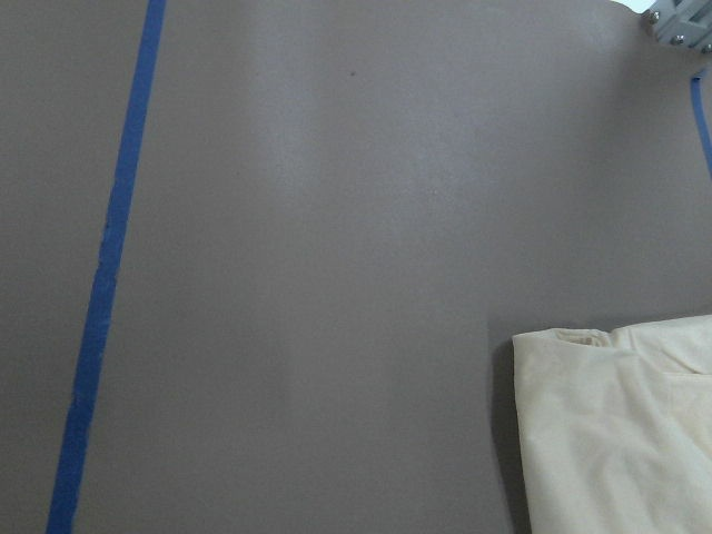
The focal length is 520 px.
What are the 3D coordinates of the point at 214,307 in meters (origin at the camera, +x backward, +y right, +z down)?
(-0.251, -0.069, 0.018)

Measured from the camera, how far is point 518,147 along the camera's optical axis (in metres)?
0.338

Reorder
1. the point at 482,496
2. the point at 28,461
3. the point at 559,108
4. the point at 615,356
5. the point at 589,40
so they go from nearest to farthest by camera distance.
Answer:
the point at 28,461 → the point at 482,496 → the point at 615,356 → the point at 559,108 → the point at 589,40

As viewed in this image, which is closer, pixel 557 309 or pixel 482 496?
pixel 482 496

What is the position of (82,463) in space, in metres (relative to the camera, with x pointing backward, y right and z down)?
(-0.215, -0.114, 0.081)

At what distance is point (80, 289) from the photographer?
0.238 meters

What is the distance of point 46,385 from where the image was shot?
22.2cm

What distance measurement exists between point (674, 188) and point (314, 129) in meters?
0.257

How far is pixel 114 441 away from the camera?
22.1cm

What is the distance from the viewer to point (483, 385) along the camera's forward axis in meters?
0.275

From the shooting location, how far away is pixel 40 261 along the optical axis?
0.238 meters

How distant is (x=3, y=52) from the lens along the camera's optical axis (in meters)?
0.267

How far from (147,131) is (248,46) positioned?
84 millimetres

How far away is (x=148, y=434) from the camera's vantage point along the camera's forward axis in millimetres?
226

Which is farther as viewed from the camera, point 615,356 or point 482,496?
point 615,356

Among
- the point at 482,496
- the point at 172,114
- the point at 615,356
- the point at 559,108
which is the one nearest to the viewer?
the point at 482,496

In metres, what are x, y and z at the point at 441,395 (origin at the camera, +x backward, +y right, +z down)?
(-0.267, 0.044, 0.065)

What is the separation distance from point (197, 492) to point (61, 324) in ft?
0.315

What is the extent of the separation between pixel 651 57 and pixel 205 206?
14.39 inches

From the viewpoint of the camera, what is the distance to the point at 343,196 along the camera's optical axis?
11.45 inches

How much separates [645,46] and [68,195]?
1.397 ft

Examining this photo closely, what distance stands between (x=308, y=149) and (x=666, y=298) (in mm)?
243

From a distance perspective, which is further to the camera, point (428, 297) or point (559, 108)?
point (559, 108)
